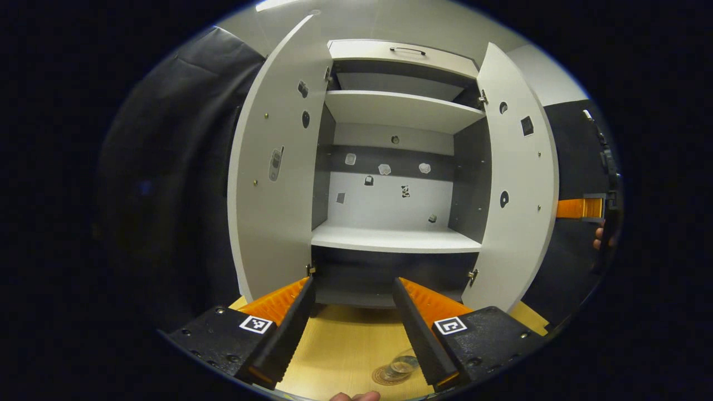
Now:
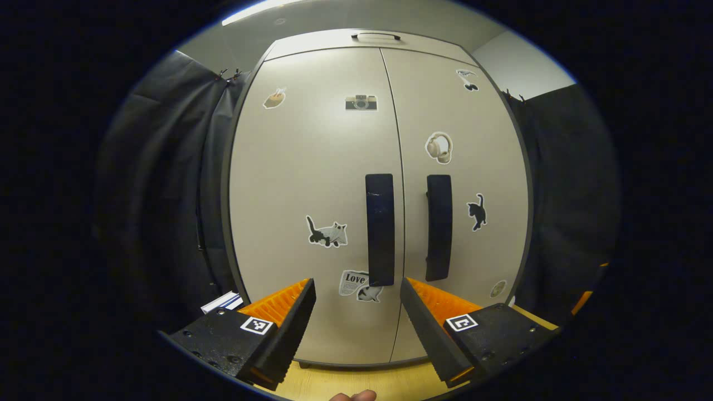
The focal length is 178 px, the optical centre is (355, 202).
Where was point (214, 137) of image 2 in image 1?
hidden
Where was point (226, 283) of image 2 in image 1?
hidden
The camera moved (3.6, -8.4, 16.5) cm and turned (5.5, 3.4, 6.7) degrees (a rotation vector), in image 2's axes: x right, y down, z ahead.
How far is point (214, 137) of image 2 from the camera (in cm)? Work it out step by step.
Same point in image 1: hidden, so can't triangulate
Depth by eye ≈ 50.5 cm
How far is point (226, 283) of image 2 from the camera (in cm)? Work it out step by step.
Same point in image 1: hidden, so can't triangulate
Depth by eye ≈ 50.9 cm
